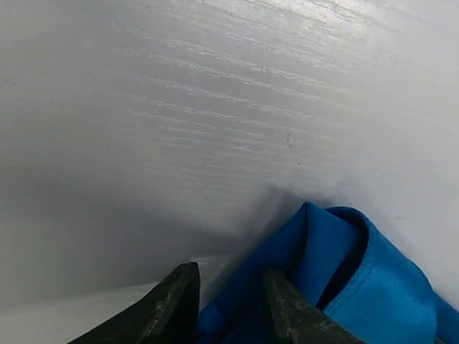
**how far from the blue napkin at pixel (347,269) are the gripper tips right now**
approximately 3.9 centimetres

